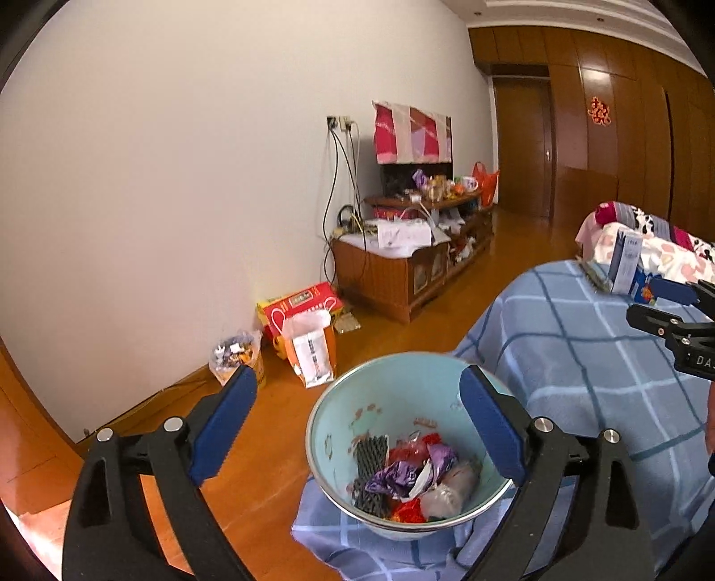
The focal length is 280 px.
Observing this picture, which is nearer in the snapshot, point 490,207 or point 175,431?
point 175,431

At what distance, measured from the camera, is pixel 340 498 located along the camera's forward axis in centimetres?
18.2

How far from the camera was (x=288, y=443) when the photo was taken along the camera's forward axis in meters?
0.833

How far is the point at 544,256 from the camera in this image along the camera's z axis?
6.740ft

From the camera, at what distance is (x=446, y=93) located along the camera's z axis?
2.032m

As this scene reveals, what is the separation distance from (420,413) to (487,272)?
172.9 cm

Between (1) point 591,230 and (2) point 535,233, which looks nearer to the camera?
(1) point 591,230

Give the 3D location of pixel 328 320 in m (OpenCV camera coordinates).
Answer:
(-0.115, 0.101, 1.060)

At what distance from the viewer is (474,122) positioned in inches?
102.82

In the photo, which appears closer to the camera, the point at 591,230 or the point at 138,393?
the point at 138,393

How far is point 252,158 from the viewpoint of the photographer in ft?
3.418

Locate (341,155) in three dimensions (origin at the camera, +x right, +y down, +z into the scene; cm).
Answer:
(-9.5, -76.2, 137.7)

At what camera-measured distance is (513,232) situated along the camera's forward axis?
8.681ft

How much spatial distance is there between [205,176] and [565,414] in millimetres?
1245

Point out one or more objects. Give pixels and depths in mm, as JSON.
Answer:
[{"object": "cluttered low wooden cabinet", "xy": [402, 273], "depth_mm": 1271}, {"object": "red box", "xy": [300, 309], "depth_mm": 1169}, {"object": "wooden floor", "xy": [268, 447], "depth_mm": 816}, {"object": "pale green bin", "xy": [358, 416], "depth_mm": 343}, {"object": "paper bag", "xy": [313, 349], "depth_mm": 1005}]

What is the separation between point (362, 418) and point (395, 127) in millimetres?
1502

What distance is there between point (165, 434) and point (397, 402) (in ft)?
1.129

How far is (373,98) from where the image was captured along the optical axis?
1.421 metres
